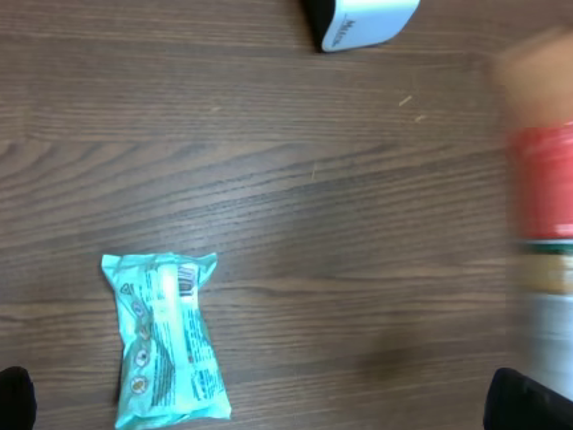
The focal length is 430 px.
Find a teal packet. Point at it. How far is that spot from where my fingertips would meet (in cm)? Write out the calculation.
Where the fingertips would meet: pixel (247, 393), depth ≈ 9.5 cm
Teal packet: pixel (173, 384), depth ≈ 30.5 cm
Forward = object depth - fingertip depth = 30.5 - 9.5 = 21.0 cm
Right of the fingertips ≈ -5.5 cm
Down from the fingertips ≈ 6.8 cm
Total distance = √(forward² + right² + down²) = √(21.0² + (-5.5)² + 6.8²) = 22.7 cm
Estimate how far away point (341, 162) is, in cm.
39.9
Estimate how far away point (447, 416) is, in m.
0.394
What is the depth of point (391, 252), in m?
0.400
